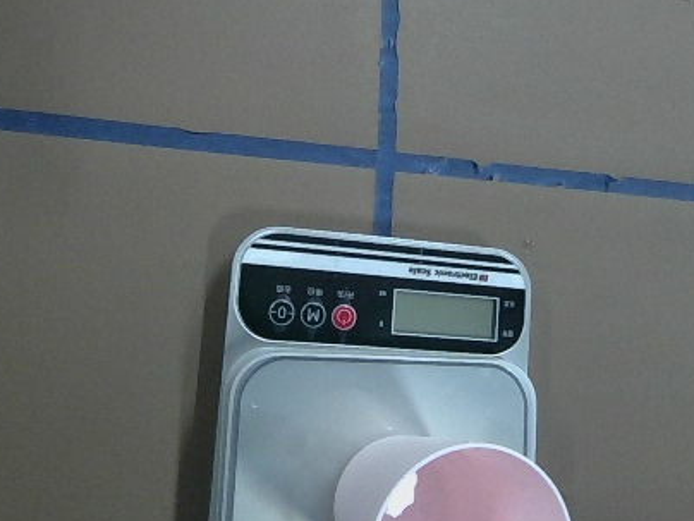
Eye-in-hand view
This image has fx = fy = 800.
[INFO] camera-to-point [633, 162] distance (meters): 0.442
[INFO] sensor-to-point [440, 430] distance (meters): 0.372
[INFO] depth reading for point [310, 184] (meters): 0.393
[INFO] direct distance point [643, 351]–point [310, 184] (meters): 0.206
[INFO] point [633, 162] distance from point [440, 430] (meters): 0.190
